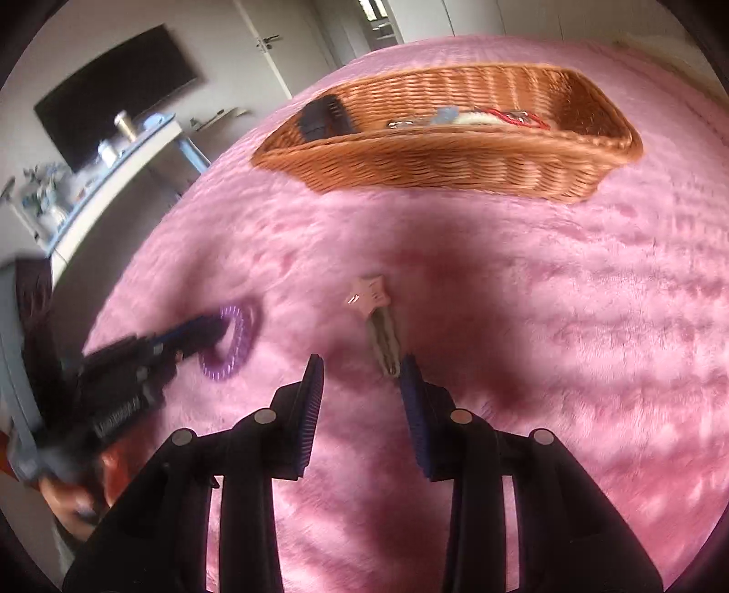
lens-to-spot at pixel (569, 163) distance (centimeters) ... 10.7
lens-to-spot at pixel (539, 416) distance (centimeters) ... 8.9
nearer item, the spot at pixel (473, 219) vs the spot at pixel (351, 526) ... spot at pixel (351, 526)
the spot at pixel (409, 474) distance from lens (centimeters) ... 9.5
